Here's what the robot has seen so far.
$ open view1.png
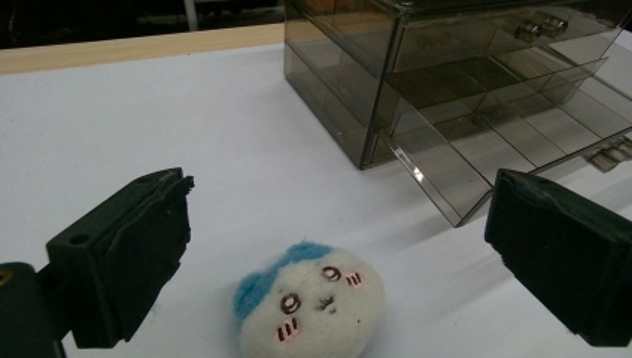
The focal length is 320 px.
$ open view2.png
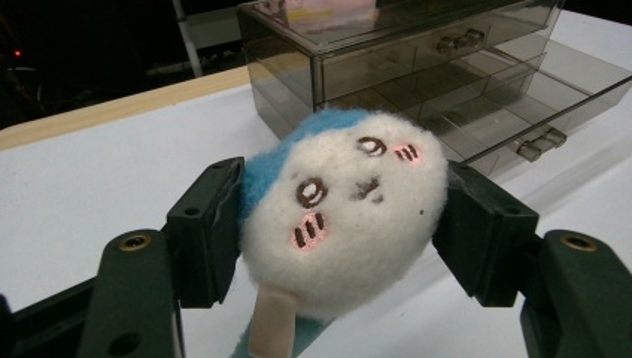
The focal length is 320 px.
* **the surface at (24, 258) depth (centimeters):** 21.3
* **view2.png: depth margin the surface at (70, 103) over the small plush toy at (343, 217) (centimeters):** 151.5
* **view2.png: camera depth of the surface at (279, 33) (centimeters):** 20.7
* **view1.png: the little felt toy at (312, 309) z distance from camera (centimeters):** 12.3
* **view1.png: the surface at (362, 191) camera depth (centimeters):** 21.1
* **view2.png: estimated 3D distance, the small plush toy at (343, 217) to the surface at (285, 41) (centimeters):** 15.8
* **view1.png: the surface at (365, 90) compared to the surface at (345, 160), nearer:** surface at (365, 90)
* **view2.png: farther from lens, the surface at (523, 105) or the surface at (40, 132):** surface at (40, 132)
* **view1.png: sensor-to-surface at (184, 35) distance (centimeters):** 38.2
